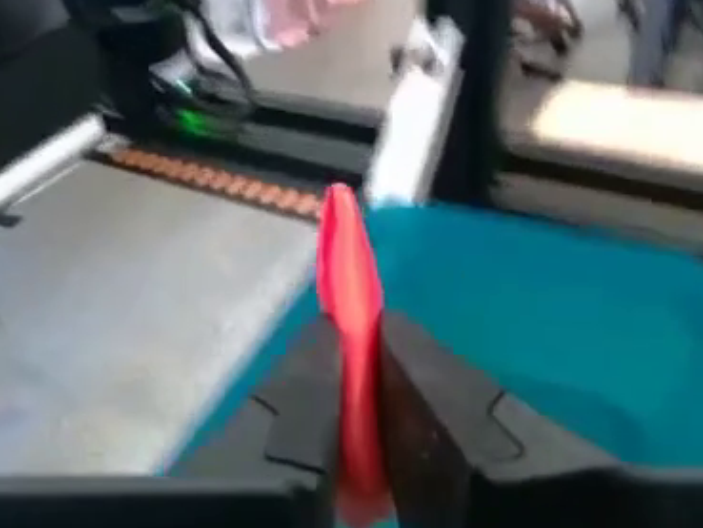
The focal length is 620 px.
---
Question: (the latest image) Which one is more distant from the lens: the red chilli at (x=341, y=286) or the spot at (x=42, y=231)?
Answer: Of the red chilli at (x=341, y=286) and the spot at (x=42, y=231), the more distant from the viewpoint is the spot at (x=42, y=231).

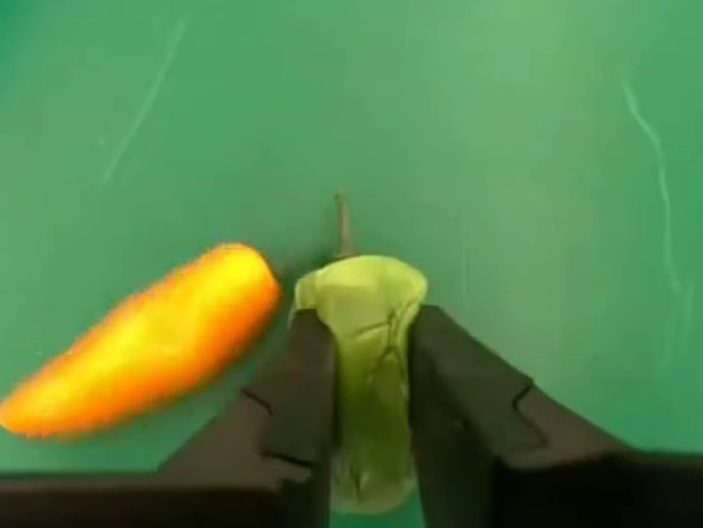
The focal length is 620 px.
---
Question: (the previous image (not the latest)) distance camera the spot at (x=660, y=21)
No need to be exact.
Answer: Relative to the camera, the spot at (x=660, y=21) sits at a depth of 141 cm.

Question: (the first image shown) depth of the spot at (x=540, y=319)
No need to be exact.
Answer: By my estimate, the spot at (x=540, y=319) is 25 cm from the camera.

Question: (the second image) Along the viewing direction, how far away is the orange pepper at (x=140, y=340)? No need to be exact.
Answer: By my estimate, the orange pepper at (x=140, y=340) is 10 cm from the camera.

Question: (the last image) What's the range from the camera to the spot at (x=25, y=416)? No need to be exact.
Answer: From where the picture was taken, the spot at (x=25, y=416) is about 10 cm away.

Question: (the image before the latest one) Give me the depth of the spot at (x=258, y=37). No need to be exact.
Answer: The spot at (x=258, y=37) has a depth from the camera of 265 cm.

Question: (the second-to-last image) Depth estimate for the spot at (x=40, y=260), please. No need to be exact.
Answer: Along the camera's viewing axis, the spot at (x=40, y=260) is 162 cm out.

